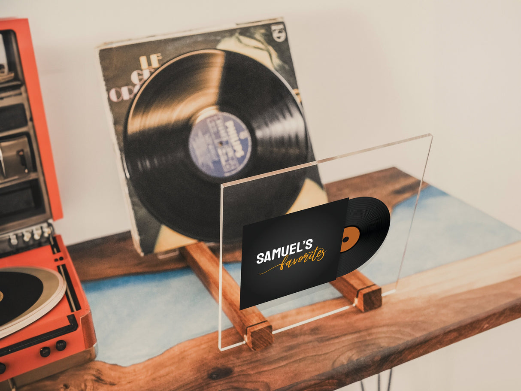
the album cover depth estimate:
1.15 metres
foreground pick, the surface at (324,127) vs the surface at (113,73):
the surface at (113,73)
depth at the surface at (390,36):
1.41 metres
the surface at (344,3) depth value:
1.34 metres
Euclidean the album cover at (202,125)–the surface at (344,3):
0.38 metres
